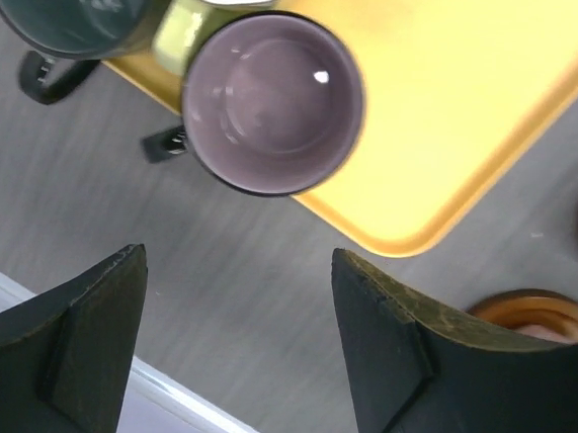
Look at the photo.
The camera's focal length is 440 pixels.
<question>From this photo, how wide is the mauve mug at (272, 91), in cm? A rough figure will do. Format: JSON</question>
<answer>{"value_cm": 9}</answer>
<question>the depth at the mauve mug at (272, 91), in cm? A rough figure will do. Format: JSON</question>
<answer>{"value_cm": 29}</answer>
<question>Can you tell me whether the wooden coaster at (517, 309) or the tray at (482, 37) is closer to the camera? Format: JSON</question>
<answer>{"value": "tray"}</answer>
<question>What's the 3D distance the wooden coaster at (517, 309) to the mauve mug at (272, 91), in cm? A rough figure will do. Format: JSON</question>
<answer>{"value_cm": 23}</answer>
